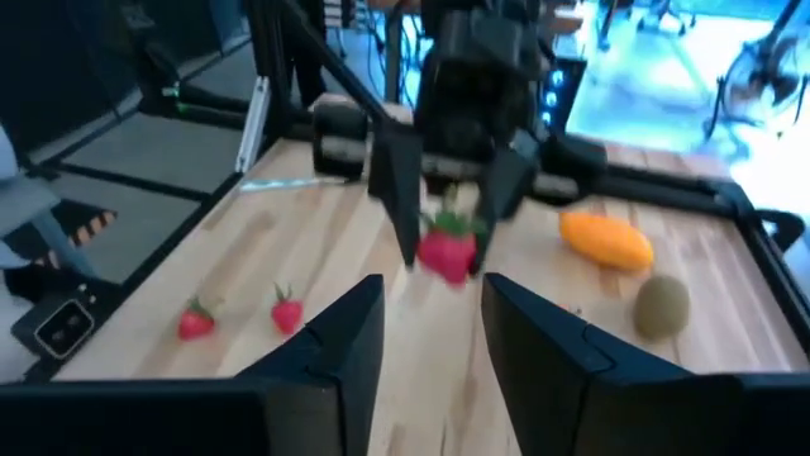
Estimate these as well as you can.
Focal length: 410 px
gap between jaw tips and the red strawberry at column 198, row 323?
37.8 cm
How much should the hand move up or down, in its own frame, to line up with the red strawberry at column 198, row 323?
17.9 cm down
